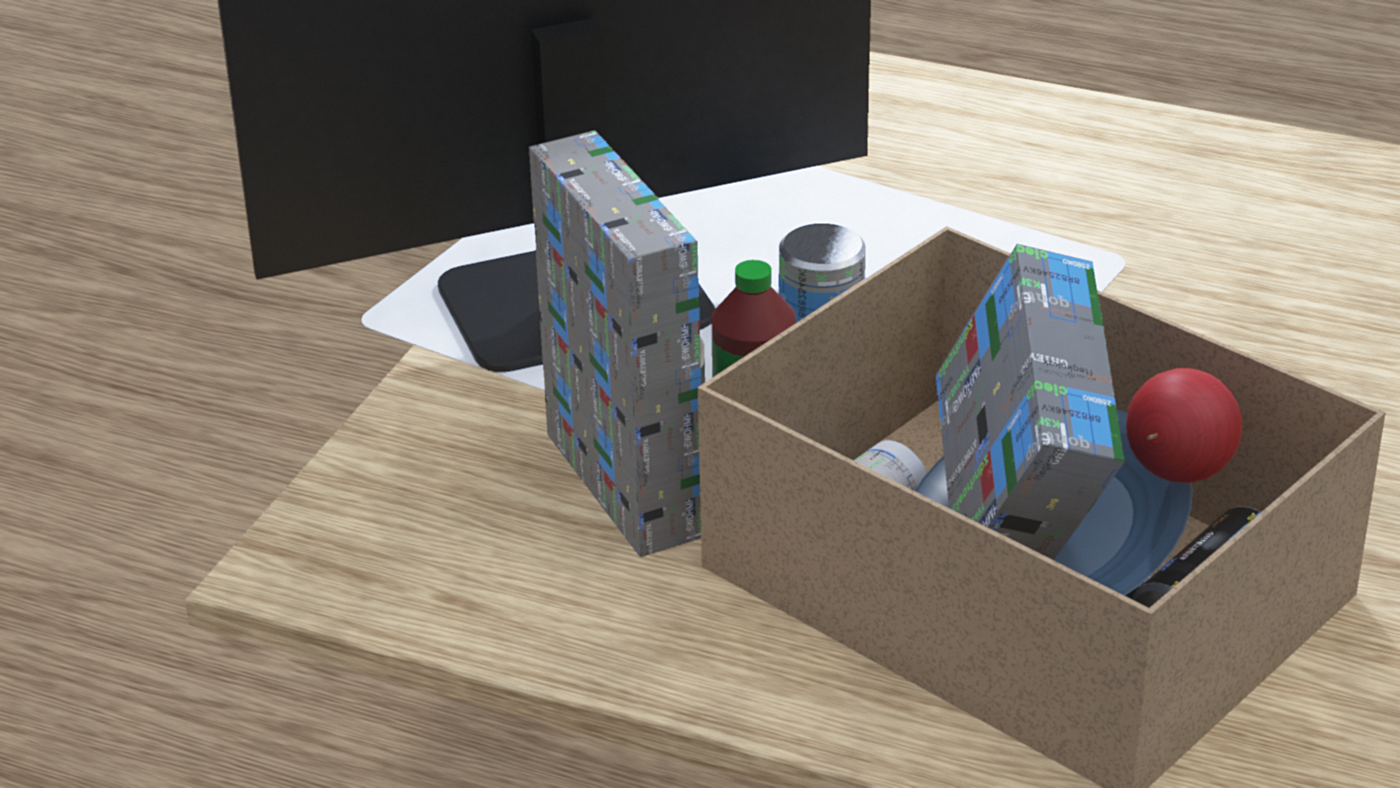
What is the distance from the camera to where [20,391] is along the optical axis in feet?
12.642

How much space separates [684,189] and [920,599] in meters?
0.578

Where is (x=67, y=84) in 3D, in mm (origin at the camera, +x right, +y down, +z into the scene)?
(-1100, -538, 4619)

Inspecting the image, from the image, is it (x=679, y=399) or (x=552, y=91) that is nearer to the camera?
(x=679, y=399)

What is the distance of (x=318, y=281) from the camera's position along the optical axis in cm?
408.2

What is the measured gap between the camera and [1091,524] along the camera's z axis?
1.978 metres

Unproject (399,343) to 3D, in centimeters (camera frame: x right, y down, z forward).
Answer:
(-44.6, -7.5, 393.8)

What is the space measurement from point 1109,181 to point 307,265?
781mm

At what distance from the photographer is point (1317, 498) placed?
6.185 feet

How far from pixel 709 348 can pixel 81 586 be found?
1.461 meters

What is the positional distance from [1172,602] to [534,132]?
0.763m

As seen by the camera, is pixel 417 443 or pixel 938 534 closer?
pixel 938 534

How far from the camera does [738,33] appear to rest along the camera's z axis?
227.4 cm

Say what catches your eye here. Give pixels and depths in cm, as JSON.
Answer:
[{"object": "monitor", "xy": [497, 82], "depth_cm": 221.8}]

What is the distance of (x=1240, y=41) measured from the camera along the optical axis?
4.670 m

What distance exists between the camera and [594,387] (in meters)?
2.063

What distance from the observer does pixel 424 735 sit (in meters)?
3.235

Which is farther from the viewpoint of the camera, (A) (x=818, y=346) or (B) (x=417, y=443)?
(B) (x=417, y=443)
